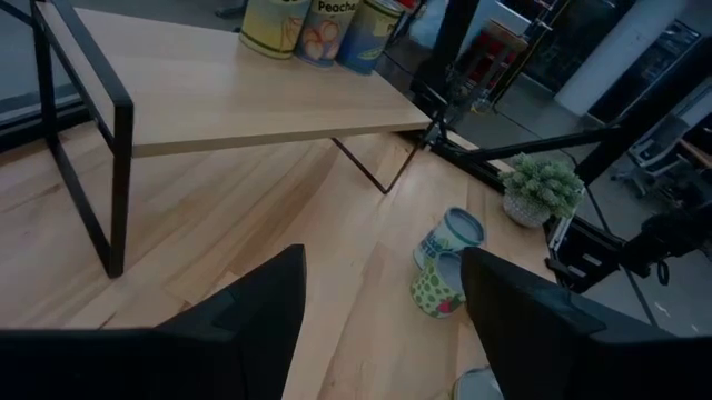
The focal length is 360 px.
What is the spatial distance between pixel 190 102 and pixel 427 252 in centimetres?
34.4

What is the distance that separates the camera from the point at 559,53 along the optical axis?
4787mm

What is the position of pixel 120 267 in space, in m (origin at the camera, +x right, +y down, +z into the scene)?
(-0.209, 0.056, 0.313)

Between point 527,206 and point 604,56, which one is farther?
point 604,56

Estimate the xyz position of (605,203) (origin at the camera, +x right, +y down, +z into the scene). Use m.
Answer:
(2.446, 0.008, 3.525)

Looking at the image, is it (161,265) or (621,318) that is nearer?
(621,318)

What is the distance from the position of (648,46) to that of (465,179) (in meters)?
5.23

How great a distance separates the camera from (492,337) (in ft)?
0.29

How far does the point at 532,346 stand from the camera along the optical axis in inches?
2.86

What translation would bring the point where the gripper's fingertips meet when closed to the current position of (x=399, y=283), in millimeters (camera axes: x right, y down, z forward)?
(44, 87, 361)

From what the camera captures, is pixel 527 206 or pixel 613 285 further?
pixel 613 285

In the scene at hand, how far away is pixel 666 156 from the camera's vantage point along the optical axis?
388.3 cm

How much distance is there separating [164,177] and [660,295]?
3.62 m

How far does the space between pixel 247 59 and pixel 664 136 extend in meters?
4.98

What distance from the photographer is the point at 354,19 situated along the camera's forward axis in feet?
1.56

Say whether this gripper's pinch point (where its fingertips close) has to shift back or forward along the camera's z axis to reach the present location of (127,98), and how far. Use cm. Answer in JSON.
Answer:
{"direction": "forward", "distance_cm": 10.9}

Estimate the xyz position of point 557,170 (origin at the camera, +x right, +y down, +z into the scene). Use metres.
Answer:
(0.371, -0.060, 0.664)

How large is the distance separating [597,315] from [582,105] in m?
5.91

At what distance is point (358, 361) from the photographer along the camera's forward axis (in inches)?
14.34

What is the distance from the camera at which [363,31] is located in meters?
0.48

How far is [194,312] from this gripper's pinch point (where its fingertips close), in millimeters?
60

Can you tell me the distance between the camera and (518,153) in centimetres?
75.3

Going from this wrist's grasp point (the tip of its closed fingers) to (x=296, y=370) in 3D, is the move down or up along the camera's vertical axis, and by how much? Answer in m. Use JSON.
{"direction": "down", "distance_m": 0.135}

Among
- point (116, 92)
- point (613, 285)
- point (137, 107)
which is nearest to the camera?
point (116, 92)

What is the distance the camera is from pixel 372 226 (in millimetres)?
530

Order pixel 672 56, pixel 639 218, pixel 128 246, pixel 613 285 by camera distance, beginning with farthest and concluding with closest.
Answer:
1. pixel 672 56
2. pixel 639 218
3. pixel 613 285
4. pixel 128 246

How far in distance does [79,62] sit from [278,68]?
0.655ft
